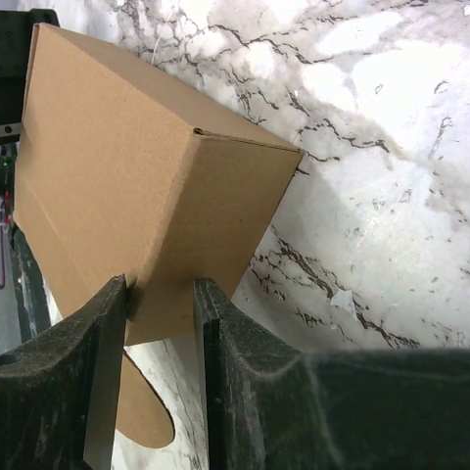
**Question:** In this wrist-cam shot, is the box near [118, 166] on the left or the right side of the fingers?
**Answer:** left

**Question:** remaining fingertip advance to the box?
**Answer:** approx. 3.8 cm

